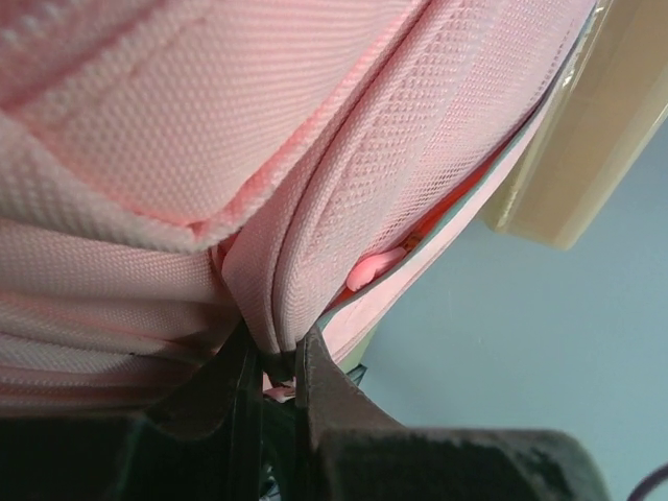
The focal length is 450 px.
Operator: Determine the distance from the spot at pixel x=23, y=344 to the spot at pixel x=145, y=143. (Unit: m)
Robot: 0.061 m.
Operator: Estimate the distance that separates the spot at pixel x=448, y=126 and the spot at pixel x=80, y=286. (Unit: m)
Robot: 0.110 m.
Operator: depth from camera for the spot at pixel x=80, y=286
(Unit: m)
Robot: 0.093 m.
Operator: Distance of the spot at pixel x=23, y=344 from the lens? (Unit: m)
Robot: 0.097 m.
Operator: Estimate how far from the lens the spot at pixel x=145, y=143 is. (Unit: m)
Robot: 0.072 m.
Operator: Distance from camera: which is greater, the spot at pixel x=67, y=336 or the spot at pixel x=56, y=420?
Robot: The spot at pixel x=67, y=336.
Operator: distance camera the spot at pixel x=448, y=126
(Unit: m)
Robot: 0.139 m.
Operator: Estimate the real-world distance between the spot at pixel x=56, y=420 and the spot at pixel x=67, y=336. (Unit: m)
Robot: 0.080 m.
